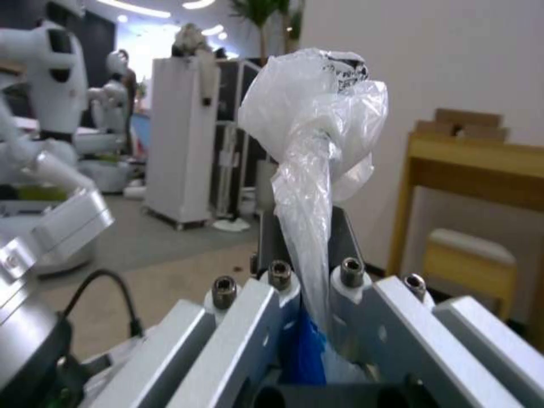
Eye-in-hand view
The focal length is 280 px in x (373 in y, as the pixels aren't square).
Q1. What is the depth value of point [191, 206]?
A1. Point [191, 206] sits about 7.4 ft away.

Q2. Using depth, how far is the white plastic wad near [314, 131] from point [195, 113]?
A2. Straight line: 7.2 ft.

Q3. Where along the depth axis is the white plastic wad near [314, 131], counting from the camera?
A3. About 0.4 ft.

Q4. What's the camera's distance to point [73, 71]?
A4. I'd say 4.3 ft.

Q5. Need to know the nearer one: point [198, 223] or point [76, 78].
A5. Looks like point [76, 78].

